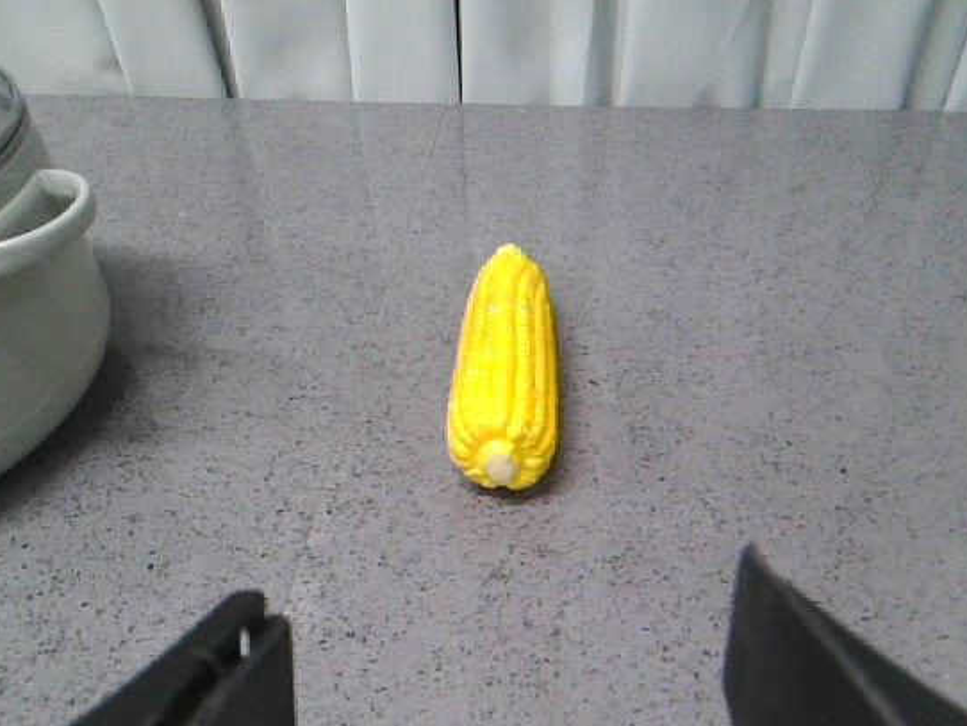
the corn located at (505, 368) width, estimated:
5.2 centimetres.
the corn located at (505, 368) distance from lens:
39.1 centimetres.
